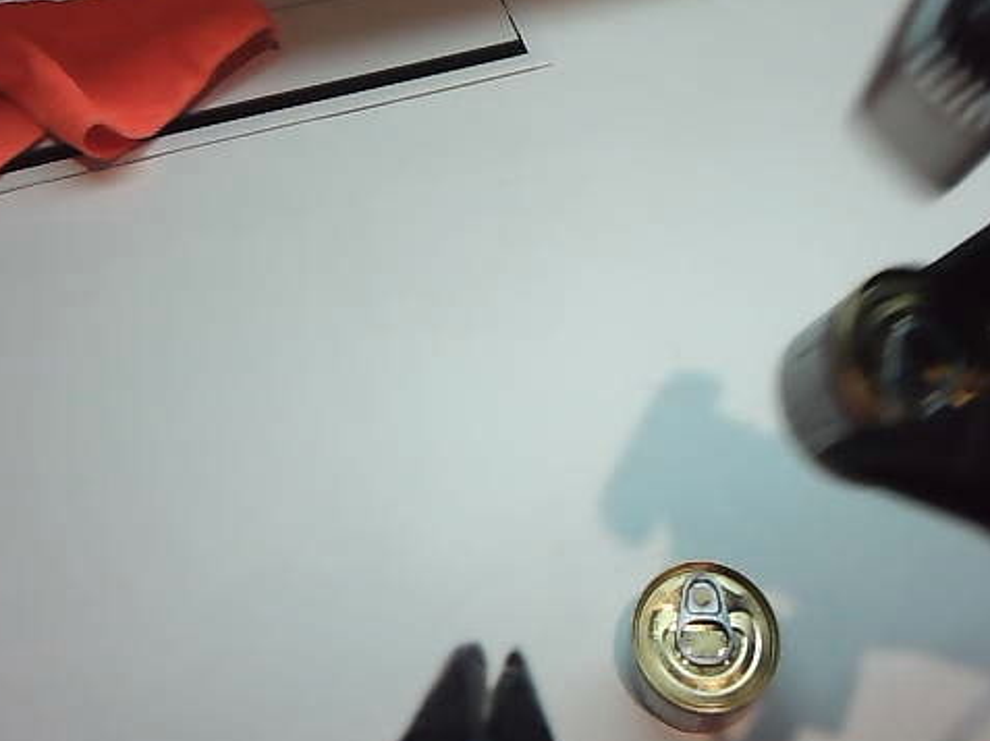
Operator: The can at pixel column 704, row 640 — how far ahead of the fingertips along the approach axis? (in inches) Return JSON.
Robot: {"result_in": 6.1}
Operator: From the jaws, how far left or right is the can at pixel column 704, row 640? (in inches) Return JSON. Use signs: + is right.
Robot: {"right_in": 1.9}
